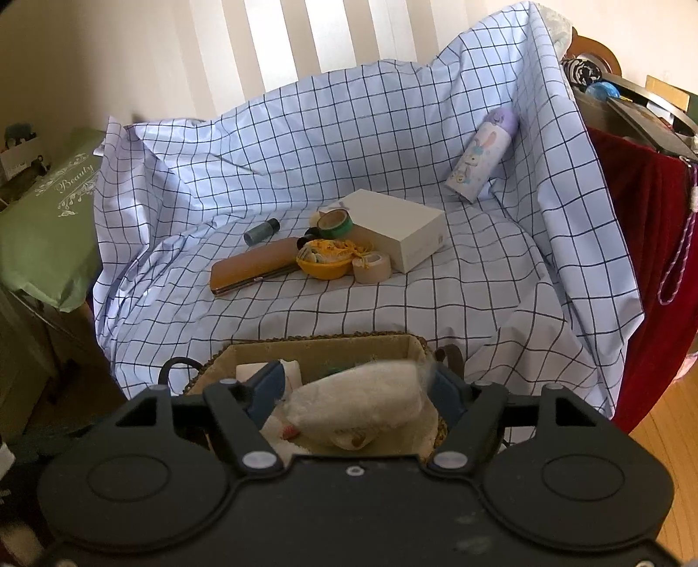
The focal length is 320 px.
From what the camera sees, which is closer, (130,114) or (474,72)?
(474,72)

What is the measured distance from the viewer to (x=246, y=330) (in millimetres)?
377

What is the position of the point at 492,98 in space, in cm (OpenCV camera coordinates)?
(25.5, -35.7, 50.7)

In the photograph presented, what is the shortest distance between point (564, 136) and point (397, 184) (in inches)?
14.31

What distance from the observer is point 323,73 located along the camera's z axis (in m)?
0.55

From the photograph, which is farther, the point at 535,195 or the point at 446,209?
the point at 446,209

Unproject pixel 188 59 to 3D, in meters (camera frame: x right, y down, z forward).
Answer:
(-0.387, -0.519, 0.534)

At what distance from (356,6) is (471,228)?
518 mm

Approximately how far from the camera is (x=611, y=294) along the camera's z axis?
0.28 m

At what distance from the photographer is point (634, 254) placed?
0.828ft

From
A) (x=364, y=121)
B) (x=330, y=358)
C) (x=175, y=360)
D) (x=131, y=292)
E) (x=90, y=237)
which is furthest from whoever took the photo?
(x=364, y=121)

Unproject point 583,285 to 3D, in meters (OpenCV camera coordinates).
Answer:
(0.248, -0.001, 0.298)

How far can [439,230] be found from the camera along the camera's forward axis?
432mm

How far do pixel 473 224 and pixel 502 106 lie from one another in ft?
0.89

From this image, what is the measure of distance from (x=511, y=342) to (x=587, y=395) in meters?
0.17

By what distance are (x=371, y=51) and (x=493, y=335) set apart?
0.60m

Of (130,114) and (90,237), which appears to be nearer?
(90,237)

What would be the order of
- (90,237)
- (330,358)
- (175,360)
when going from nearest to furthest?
1. (175,360)
2. (330,358)
3. (90,237)

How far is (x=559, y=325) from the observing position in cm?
28.7

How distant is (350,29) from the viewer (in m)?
0.52

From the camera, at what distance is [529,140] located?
1.425 ft

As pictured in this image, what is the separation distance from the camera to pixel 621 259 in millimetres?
269

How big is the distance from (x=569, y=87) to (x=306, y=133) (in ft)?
1.60
